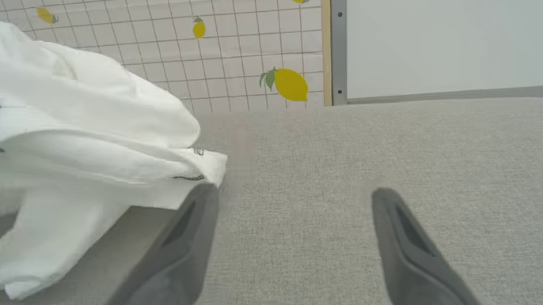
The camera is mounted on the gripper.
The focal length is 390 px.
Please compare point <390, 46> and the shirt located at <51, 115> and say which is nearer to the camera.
shirt located at <51, 115>
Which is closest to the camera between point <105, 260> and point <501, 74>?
point <105, 260>
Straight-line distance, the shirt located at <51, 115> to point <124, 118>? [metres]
0.04
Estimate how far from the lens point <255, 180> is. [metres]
0.34
